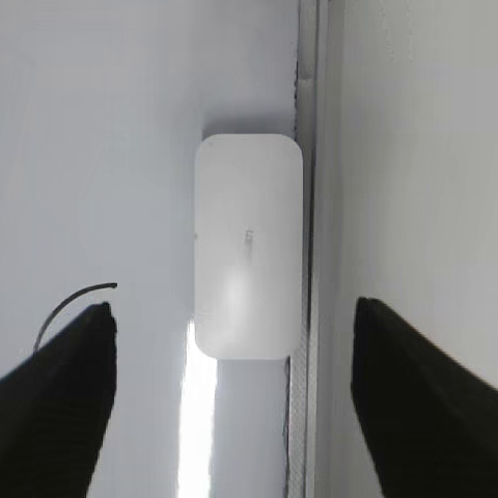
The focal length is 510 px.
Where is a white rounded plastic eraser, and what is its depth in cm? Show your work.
Location: (248, 181)
Endpoints: (247, 358), (249, 135)
Size in pixels = sqrt((249 - 247)^2 + (358 - 135)^2) = 223 px
True size: about 12.9 cm
Distance = focal length * true size / size in pixels = 510 * 12.9 / 223 = 29.5 cm
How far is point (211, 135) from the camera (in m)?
0.309
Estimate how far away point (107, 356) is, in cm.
10.9
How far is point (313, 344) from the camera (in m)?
0.314
